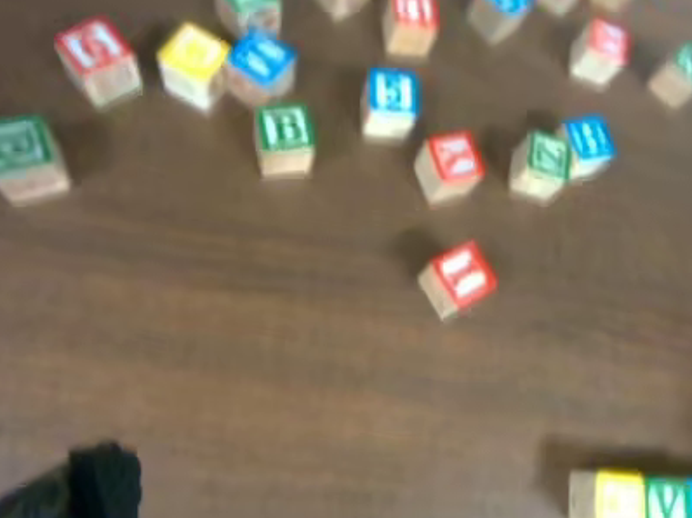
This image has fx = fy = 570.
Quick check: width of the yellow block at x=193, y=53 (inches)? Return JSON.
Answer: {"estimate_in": 1.3}
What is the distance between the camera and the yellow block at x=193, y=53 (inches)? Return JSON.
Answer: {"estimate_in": 12.8}
